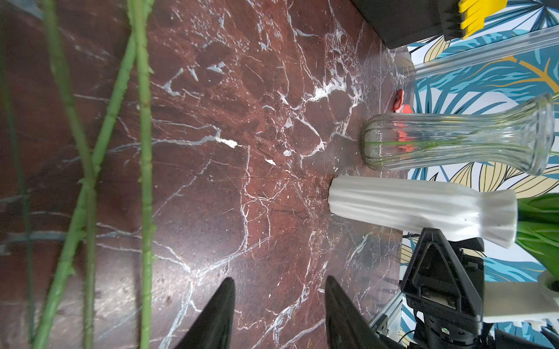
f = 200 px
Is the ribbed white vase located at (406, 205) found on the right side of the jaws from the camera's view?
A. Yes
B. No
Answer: A
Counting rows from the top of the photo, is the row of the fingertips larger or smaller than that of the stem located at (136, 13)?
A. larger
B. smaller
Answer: A
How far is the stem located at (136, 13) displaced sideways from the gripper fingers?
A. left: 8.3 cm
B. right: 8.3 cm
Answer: A
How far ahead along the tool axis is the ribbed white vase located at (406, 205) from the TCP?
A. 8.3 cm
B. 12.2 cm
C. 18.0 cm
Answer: B
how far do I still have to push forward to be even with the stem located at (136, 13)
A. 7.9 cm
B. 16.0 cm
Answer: A
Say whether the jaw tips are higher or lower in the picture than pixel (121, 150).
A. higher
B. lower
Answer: B
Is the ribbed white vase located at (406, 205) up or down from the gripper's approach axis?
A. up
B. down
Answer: B
